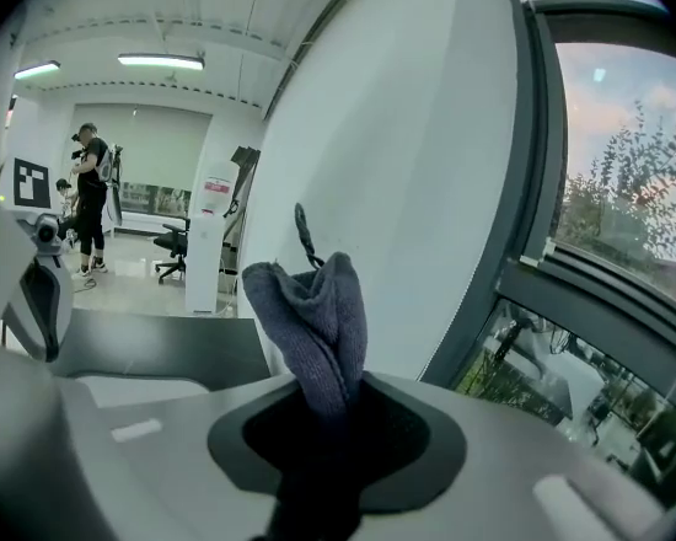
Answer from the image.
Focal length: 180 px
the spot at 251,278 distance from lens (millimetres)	91
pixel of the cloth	316,308
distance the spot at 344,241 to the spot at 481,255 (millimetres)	242
